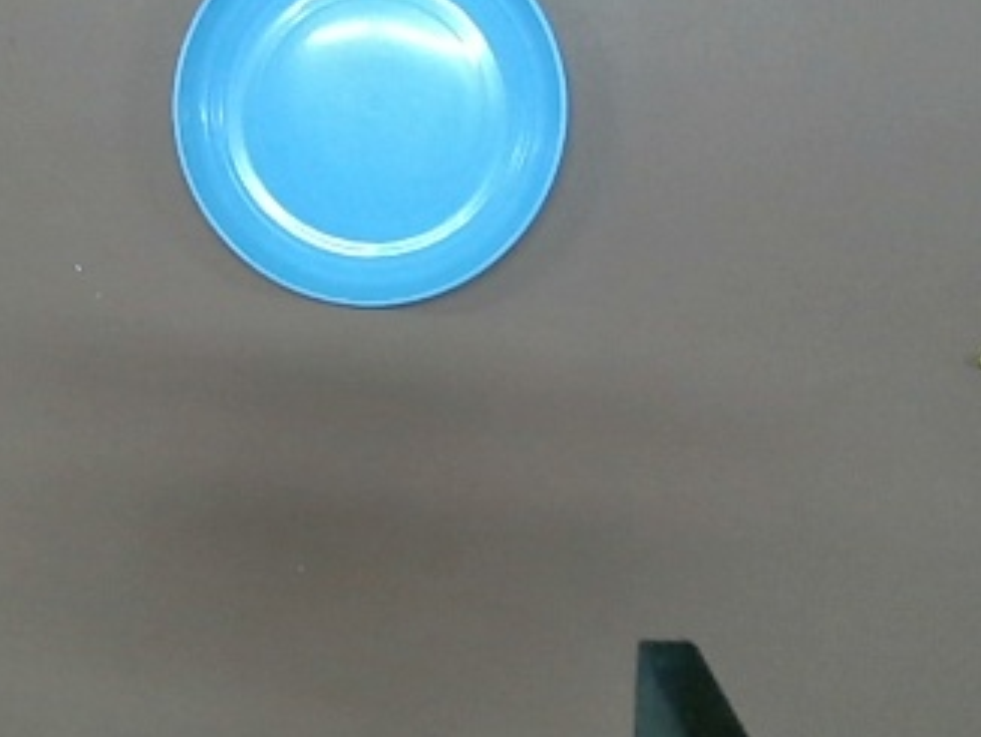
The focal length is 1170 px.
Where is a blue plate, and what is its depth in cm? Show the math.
Location: (371, 91)
Opposite edges: (176, 108), (567, 108)
Span in pixels = 567 - 176 = 391 px
Real span: about 19.6 cm
Distance = focal length * real span / span in pixels = 1170 * 19.6 / 391 = 58.6 cm
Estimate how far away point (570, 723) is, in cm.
63.1
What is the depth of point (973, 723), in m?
0.622
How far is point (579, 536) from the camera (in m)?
0.621
